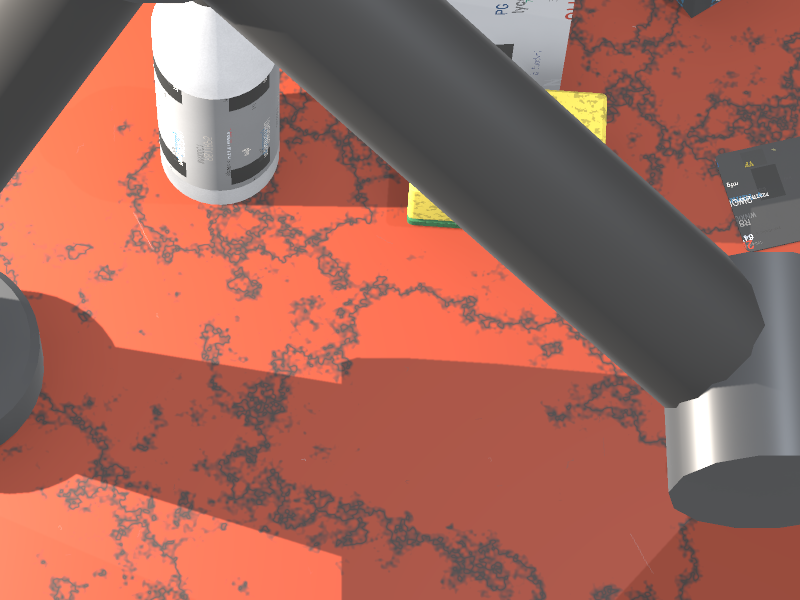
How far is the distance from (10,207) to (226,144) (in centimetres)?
12.1

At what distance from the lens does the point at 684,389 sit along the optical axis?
1.090m

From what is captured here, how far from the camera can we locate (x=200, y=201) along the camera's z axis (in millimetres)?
1485

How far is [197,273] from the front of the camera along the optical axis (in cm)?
147.0

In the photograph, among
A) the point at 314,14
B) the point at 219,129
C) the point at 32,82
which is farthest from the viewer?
the point at 219,129

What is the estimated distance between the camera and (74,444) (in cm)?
143.1

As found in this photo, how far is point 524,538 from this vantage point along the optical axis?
1.419m

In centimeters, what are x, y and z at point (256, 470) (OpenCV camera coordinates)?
(-6.6, 7.9, 142.8)

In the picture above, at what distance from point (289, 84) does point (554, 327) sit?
0.181m

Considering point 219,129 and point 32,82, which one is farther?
point 219,129

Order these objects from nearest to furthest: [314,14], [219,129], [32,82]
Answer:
[314,14]
[32,82]
[219,129]

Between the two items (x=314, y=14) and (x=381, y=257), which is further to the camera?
(x=381, y=257)

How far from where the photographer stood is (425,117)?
1.050m

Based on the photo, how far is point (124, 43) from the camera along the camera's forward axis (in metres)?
1.521

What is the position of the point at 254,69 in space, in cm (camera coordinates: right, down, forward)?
(-6.5, -10.3, 137.8)

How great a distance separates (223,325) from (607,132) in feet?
0.699

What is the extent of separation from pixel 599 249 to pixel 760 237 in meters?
0.432

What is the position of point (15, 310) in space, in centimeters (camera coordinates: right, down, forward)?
(-17.6, 0.5, 142.0)

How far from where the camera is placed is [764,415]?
1.075 metres

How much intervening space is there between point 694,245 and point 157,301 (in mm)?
437

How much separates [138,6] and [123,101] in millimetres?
409

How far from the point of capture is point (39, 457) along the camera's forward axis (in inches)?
56.20
